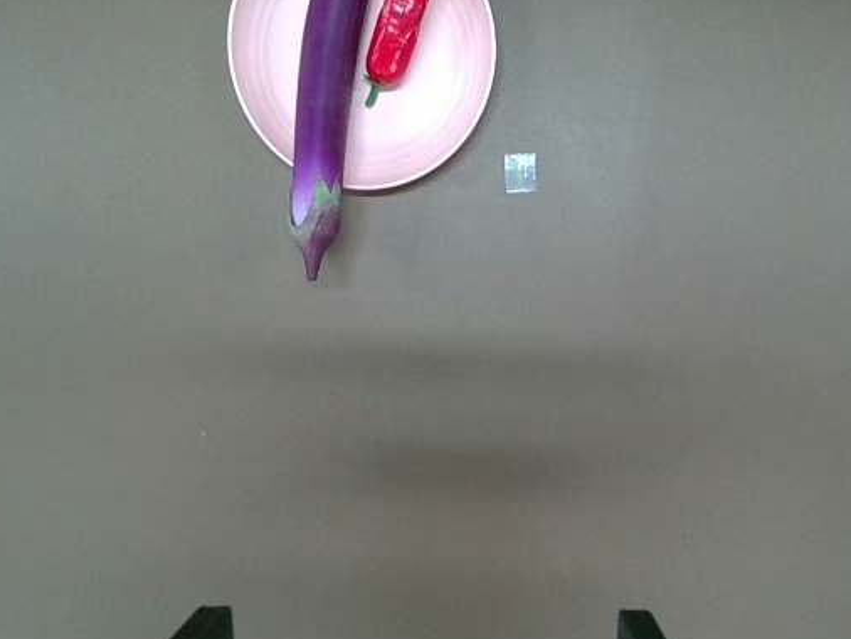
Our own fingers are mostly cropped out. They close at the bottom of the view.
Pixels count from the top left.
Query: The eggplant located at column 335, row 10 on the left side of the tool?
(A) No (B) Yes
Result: (B)
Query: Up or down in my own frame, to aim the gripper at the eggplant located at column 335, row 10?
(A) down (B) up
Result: (B)
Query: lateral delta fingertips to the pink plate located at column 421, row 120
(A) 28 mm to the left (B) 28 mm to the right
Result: (A)
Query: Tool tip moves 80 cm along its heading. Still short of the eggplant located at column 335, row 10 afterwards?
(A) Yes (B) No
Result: (B)
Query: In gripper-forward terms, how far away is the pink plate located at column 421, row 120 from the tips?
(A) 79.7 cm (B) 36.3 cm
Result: (B)
